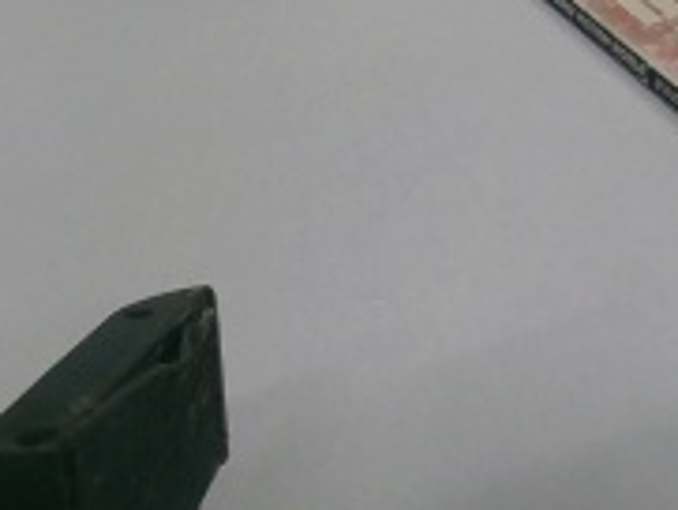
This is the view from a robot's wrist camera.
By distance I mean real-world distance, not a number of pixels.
Length of the straight line joining the spot at pixel (211,350) and the spot at pixel (346,211)? The distance is about 8.2 centimetres.
is the spot at pixel (260,88) behind the spot at pixel (43,361) depth-wise
Answer yes or no. Yes
Please tell me the depth of the spot at pixel (346,211) as seen from the camera. Looks like 17.2 centimetres.
Kindly provide the distance between the spot at pixel (241,144) and the spot at pixel (35,230). That's roughly 4.7 centimetres.
What is the depth value of the spot at pixel (241,144)? It's 19.0 centimetres away.
